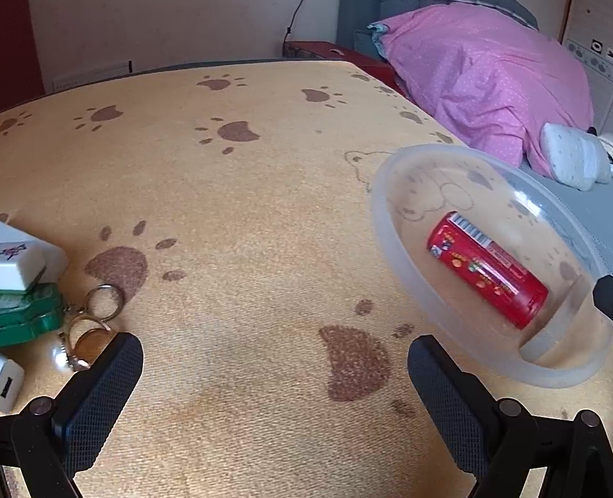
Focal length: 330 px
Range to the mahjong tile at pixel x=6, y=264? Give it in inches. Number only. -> 4.7
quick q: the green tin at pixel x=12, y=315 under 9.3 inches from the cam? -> Yes.
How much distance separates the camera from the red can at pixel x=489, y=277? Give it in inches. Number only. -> 7.4
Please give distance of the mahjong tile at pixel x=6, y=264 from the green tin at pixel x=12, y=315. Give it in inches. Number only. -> 1.1
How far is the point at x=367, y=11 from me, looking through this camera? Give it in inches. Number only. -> 55.2
